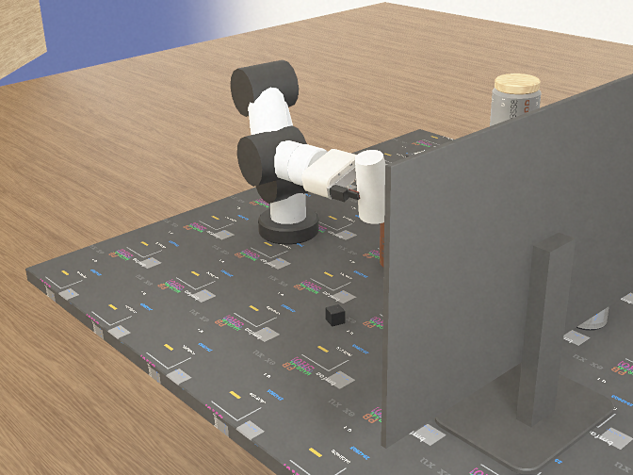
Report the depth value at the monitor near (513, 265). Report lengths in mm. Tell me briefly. Depth: 1088 mm.
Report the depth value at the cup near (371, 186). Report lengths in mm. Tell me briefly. Depth: 1464 mm.
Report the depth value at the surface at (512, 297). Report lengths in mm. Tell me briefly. Depth: 1111 mm.
